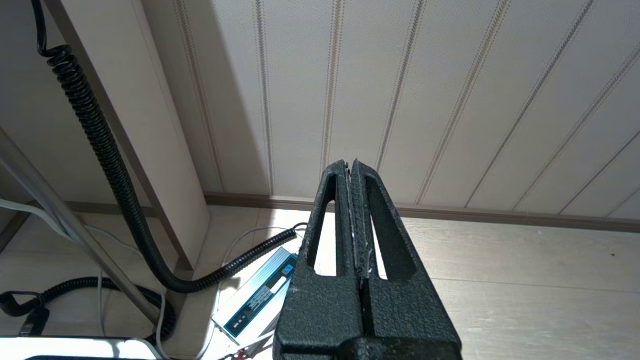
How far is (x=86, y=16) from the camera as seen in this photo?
0.427m

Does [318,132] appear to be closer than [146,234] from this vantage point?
No

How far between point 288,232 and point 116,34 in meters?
0.574

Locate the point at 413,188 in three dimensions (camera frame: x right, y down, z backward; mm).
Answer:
(246, 23, -906)

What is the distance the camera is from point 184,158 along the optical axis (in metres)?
0.762

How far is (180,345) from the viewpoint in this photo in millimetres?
722

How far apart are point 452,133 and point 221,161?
21.74 inches

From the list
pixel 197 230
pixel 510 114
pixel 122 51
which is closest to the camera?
pixel 122 51

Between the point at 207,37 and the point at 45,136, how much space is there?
1.484 feet

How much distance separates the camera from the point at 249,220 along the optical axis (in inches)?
36.79

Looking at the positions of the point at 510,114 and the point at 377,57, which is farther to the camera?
the point at 510,114

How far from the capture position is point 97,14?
0.450 meters

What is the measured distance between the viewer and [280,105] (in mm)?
732

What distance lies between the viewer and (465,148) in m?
0.799

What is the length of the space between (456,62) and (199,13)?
475 mm

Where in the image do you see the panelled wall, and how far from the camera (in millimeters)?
[428,99], 710 millimeters

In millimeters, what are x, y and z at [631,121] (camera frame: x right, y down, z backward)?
(655, -123, -721)

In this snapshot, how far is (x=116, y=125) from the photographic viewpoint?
50.6cm
